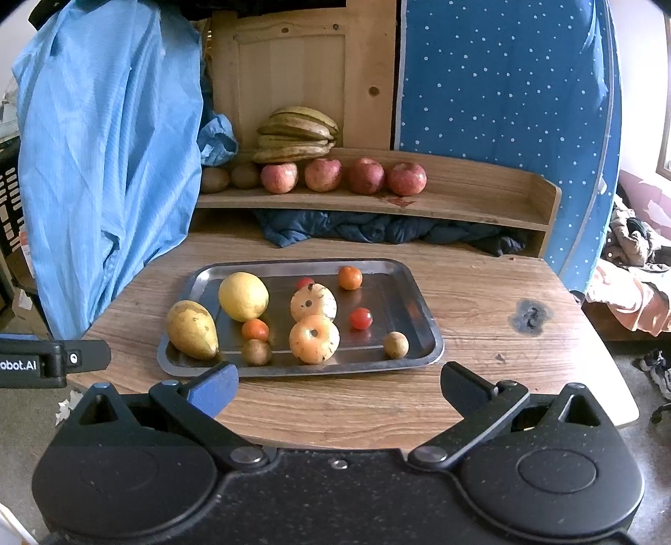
the pear at 192,330 vs the blue dotted panel at 503,105, which is further away
Answer:
That's the blue dotted panel.
The light blue cloth at 105,168 closer than 19 cm to the lens?
Answer:
no
Tell me the distance from the viewpoint to the steel tray at 424,331.
Answer:
33.8 cm.
Measured from the camera, is point 357,351 farther than the dark blue cloth at 378,231?
Answer:
no
